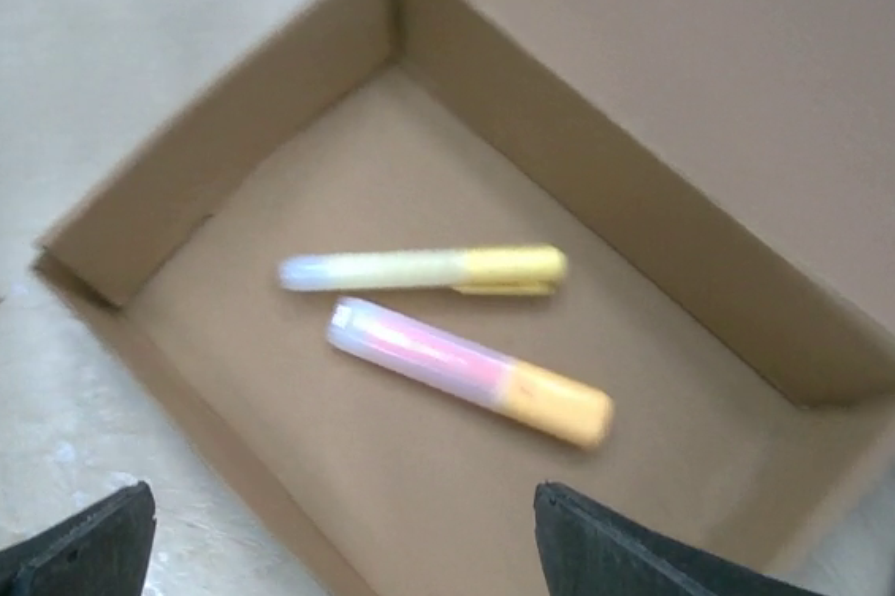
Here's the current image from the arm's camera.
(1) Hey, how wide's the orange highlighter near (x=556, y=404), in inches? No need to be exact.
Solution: 1 in
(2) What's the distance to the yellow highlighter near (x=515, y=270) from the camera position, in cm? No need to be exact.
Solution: 28 cm
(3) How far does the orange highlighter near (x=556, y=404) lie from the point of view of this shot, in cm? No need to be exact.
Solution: 27 cm
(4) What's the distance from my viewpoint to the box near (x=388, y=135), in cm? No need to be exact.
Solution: 32 cm
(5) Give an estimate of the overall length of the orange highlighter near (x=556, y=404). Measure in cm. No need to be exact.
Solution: 12 cm
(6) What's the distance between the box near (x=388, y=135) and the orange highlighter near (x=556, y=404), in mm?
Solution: 148 mm
